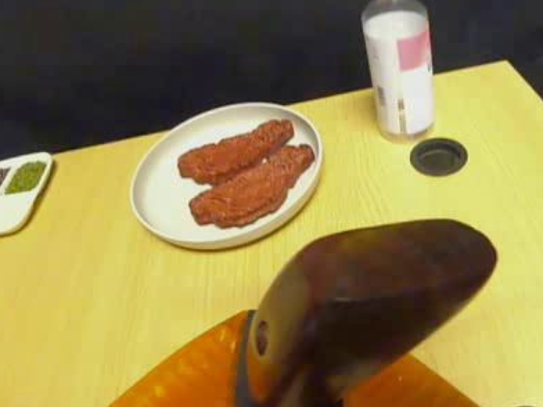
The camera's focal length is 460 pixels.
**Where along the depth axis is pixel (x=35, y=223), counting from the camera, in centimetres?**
Pixel (x=35, y=223) sits about 48.9cm away.

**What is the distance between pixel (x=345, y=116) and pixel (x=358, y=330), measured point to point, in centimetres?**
Close to 43.6cm.

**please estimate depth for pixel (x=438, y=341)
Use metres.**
Maybe 0.277m.

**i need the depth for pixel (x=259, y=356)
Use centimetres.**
9.2cm or so.

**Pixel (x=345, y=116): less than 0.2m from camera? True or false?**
False.

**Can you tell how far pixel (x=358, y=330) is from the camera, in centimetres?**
Depth: 6.6cm.

